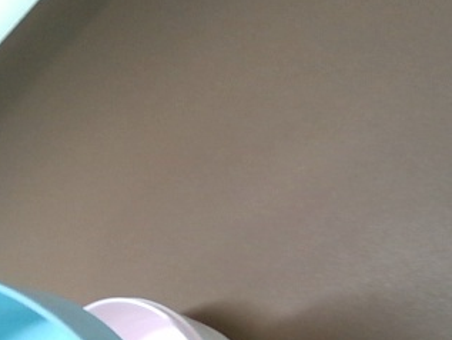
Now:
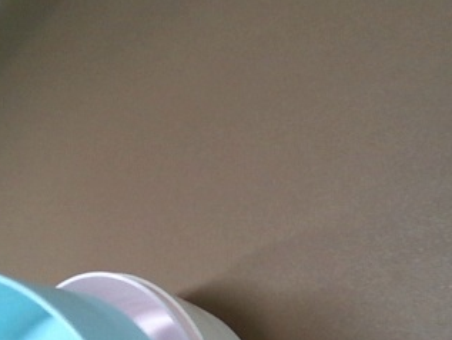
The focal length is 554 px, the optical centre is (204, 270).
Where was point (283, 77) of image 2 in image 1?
[273, 123]
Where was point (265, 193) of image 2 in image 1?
[260, 225]
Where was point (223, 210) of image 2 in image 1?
[223, 239]
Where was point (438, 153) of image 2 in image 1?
[406, 194]
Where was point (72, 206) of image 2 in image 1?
[84, 232]
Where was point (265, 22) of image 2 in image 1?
[257, 73]
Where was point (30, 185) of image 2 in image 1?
[45, 211]
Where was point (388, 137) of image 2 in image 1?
[365, 180]
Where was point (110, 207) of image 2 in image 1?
[121, 234]
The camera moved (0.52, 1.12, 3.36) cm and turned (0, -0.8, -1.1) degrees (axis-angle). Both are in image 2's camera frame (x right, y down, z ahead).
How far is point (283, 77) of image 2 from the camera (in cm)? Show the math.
Match in image 1: (273, 123)
Lens distortion: small
Without the rotation = (273, 123) rotated by (0, 0.8, 1.1) degrees = (284, 124)
Disparity in y = 124 - 77 = 47 px
Pixels from centre = 124 - 270 = -146 px
Depth = (focal length * move down - pixels from centre * move ahead) / disparity = (554 * 1.12 - (-146) * 3.36) / 47 = (620.48 - (-490.56)) / 47 = 1111.04 / 47 = 23.6 cm
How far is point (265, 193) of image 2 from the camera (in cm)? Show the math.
Match in image 1: (260, 225)
Lens distortion: small
Without the rotation = (260, 225) rotated by (0, 0.8, 1.1) degrees = (269, 226)
Disparity in y = 226 - 193 = 33 px
Pixels from centre = 226 - 270 = -44 px
Depth = (focal length * move down - pixels from centre * move ahead) / disparity = (554 * 1.12 - (-44) * 3.36) / 33 = (620.48 - (-147.84)) / 33 = 768.32 / 33 = 23.3 cm
